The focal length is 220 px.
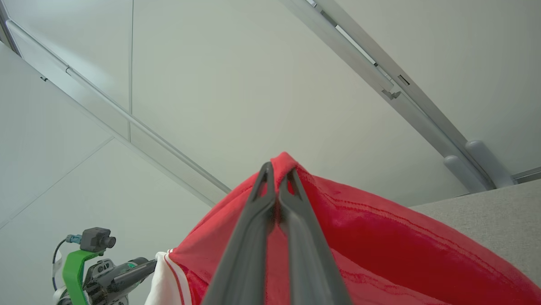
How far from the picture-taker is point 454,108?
0.525 metres

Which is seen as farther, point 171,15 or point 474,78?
point 171,15

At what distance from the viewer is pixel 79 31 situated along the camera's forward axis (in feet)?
2.624

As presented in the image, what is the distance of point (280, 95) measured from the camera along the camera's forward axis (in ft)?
2.242

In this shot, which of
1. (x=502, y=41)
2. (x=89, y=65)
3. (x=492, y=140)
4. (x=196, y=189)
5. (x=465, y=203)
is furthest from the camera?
(x=196, y=189)

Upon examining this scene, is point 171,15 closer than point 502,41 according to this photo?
No

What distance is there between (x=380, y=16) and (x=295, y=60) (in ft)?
0.697

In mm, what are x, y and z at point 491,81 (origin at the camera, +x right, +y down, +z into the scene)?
(466, -150, 453)

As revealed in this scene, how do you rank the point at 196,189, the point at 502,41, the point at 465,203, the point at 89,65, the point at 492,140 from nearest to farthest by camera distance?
the point at 465,203
the point at 502,41
the point at 492,140
the point at 89,65
the point at 196,189

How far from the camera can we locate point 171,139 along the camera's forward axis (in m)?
1.090

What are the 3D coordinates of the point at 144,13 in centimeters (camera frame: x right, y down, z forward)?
(-38.5, -42.1, 65.7)

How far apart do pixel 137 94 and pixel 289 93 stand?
694mm

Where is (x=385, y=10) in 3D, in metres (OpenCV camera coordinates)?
(0.233, -0.287, 0.443)

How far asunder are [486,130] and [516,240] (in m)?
0.424

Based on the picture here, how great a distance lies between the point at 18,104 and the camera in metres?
0.966

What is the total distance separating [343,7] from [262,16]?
0.190 meters

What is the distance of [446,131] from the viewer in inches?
22.26

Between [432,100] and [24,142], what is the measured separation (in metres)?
1.537

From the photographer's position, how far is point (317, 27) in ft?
1.677

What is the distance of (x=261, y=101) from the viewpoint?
0.728 m

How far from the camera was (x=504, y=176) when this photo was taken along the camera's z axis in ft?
1.850

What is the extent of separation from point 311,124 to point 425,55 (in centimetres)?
33.7

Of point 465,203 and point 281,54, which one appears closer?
point 465,203
